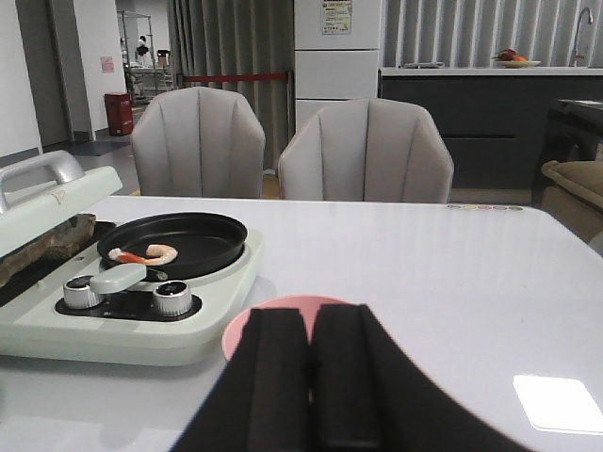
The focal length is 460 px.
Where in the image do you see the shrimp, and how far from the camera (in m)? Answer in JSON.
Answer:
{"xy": [164, 253], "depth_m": 0.522}

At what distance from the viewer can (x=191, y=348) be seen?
0.389 meters

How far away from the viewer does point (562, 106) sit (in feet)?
6.438

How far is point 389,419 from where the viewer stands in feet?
0.236

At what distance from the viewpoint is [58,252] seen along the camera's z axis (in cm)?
51.4

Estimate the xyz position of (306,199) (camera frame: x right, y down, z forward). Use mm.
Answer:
(22, -46, 1322)

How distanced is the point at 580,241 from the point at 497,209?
165 mm

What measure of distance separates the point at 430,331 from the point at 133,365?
0.295 meters

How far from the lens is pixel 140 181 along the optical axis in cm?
170.8

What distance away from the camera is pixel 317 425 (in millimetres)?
77

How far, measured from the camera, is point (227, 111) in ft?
5.800

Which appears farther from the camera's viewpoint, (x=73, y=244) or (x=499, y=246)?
(x=499, y=246)

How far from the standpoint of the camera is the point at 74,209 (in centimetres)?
49.8

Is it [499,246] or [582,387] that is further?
[499,246]

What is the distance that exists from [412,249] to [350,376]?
630mm

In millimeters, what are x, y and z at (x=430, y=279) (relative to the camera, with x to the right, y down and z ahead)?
(169, 83, 601)

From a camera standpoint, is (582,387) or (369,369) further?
(582,387)

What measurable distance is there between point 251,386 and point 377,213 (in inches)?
30.84
